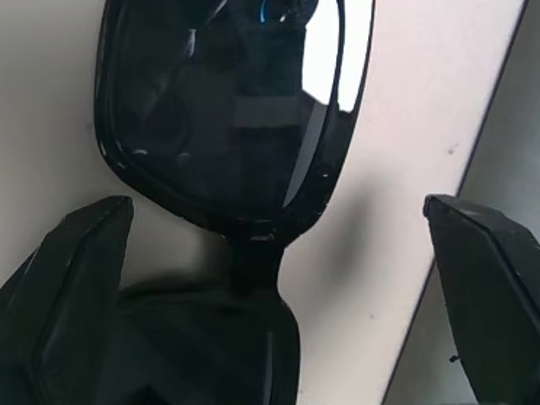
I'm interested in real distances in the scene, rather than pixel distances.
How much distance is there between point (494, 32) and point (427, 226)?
0.06 metres

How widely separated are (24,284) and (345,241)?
0.10 metres

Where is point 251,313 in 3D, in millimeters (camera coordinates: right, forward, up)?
(-5, 138, -26)

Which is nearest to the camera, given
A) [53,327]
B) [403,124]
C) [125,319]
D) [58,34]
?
[53,327]

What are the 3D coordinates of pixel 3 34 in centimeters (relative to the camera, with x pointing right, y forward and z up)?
(-5.1, 10.5, 3.2)

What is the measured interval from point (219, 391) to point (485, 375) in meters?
0.07

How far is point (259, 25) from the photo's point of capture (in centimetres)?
11.4

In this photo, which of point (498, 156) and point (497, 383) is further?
point (498, 156)

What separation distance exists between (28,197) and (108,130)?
0.075 feet

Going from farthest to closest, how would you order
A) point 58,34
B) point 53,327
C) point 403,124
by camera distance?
1. point 403,124
2. point 58,34
3. point 53,327

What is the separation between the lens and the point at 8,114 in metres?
0.11

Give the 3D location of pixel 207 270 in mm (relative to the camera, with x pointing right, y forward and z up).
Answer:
(-16, 144, -17)

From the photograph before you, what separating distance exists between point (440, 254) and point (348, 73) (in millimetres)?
42

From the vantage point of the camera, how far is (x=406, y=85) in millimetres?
150

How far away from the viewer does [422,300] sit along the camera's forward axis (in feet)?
0.60

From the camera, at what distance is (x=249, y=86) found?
11.7 cm

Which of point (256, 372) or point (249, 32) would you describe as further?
point (256, 372)

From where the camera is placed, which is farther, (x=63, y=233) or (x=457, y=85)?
(x=457, y=85)

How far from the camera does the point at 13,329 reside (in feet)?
0.27

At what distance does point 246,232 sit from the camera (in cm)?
12.9

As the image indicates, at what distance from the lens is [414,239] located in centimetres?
17.4

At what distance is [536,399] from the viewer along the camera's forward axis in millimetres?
87
